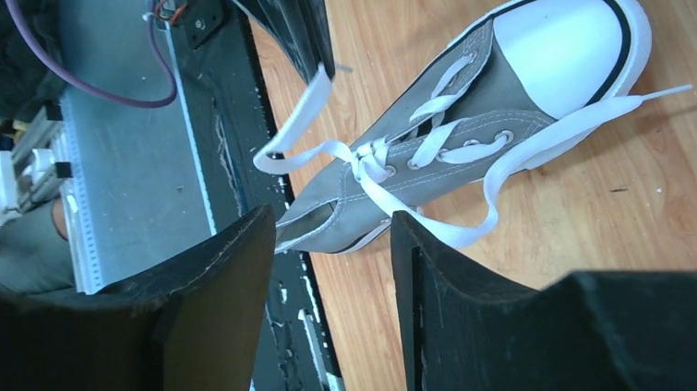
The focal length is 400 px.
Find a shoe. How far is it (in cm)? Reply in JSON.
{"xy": [518, 90], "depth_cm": 20.3}
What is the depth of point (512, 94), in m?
0.204
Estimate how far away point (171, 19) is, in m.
0.472
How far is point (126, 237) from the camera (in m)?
0.579
